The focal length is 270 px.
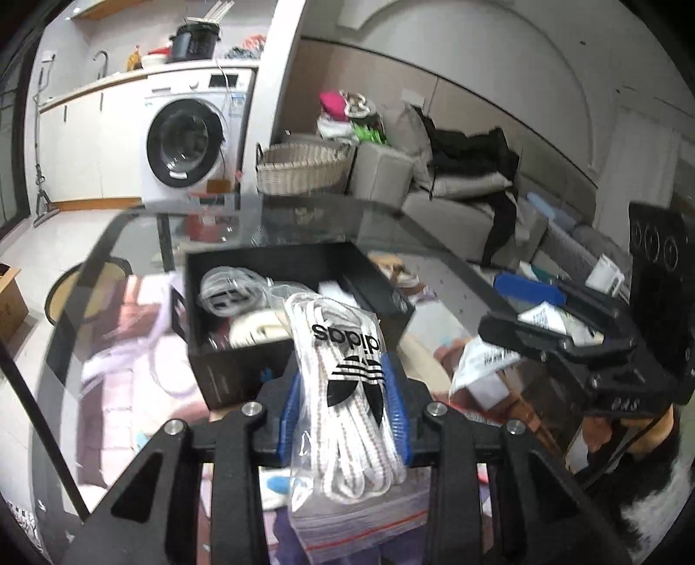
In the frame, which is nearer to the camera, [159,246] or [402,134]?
[159,246]

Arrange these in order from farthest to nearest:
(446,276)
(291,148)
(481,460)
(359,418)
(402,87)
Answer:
1. (402,87)
2. (291,148)
3. (446,276)
4. (359,418)
5. (481,460)

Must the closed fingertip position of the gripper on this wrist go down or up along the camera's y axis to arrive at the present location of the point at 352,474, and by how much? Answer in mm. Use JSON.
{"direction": "down", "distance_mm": 27}

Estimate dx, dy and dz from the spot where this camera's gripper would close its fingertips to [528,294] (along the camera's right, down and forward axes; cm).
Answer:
(14.0, -3.1, 3.9)

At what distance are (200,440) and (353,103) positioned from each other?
70.89 inches

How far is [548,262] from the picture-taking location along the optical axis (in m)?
1.566

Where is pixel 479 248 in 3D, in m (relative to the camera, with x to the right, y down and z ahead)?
(0.832, -0.251, 1.504)

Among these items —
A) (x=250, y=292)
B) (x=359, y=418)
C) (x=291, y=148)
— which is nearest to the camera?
(x=359, y=418)

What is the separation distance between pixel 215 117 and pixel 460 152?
1.293 meters

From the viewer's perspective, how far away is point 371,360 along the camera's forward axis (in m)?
0.112

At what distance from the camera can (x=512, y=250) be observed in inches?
62.15

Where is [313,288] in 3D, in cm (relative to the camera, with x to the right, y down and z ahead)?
(-3.7, 0.0, 30.4)

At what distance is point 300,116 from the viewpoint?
1.520 m

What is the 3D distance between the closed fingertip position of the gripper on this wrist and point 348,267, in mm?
176

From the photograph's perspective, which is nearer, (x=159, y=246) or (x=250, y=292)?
(x=250, y=292)

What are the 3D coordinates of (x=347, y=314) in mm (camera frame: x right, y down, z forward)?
(1, 13, 130)

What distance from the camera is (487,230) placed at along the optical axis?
56.31 inches

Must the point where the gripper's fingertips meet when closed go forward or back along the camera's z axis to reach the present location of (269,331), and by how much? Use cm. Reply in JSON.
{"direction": "forward", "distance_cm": 10.0}

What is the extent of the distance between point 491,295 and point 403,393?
0.426m

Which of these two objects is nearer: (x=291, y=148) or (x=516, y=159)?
(x=291, y=148)

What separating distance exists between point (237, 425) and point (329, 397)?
0.036m

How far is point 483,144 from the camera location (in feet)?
4.438

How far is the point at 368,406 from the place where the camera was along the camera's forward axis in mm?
95

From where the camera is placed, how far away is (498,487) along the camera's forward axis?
0.172ft

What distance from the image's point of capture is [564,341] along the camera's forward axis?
9.9 cm

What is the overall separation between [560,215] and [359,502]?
2.610m

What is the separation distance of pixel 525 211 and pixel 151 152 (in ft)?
7.724
